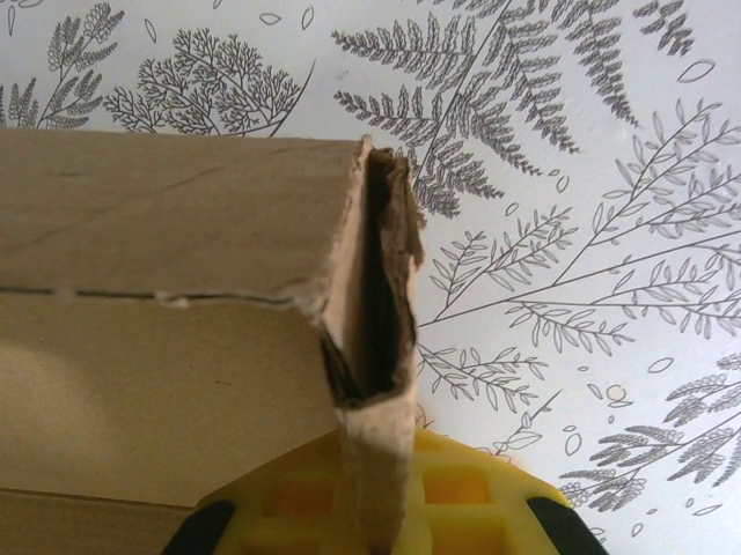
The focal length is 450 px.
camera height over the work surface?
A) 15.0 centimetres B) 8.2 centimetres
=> A
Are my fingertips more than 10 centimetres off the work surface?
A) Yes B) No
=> B
